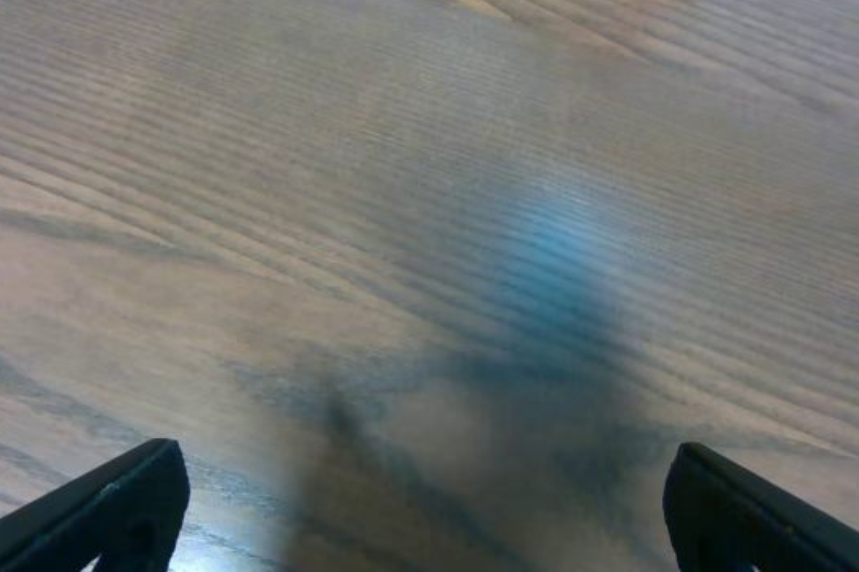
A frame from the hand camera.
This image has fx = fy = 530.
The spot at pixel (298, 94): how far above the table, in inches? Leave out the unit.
0.0
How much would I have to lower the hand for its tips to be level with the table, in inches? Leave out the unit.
3.5
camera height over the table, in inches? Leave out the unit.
7.4
